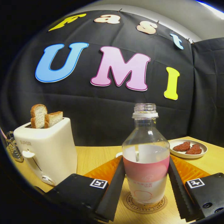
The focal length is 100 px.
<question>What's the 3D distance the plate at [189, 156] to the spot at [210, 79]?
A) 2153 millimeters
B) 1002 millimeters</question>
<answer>B)</answer>
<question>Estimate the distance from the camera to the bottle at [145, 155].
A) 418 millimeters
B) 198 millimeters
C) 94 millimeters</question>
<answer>C)</answer>
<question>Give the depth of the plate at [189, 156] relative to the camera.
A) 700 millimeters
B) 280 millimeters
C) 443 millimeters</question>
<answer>B)</answer>
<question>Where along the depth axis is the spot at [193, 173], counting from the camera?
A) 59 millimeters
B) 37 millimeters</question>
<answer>A)</answer>
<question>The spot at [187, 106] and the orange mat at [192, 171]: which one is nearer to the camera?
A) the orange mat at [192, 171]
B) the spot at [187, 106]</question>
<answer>A)</answer>
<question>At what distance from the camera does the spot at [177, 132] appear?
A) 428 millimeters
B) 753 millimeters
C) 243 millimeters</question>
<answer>B)</answer>
